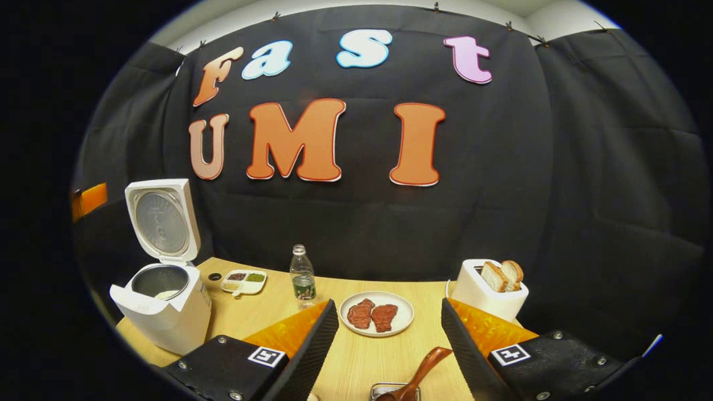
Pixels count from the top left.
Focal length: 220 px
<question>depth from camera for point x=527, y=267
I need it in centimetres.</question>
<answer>~60.7 cm</answer>
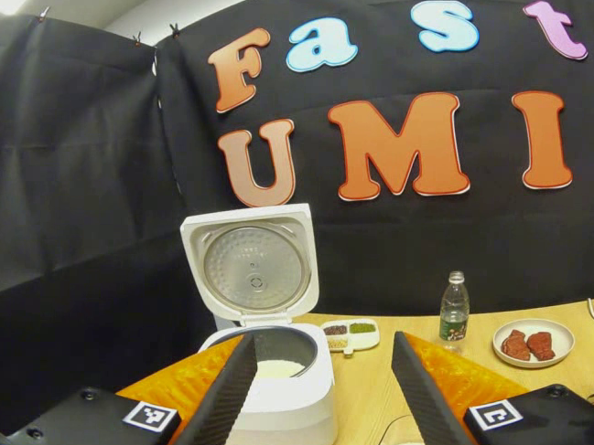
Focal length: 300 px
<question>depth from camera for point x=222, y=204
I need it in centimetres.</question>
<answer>~116.5 cm</answer>
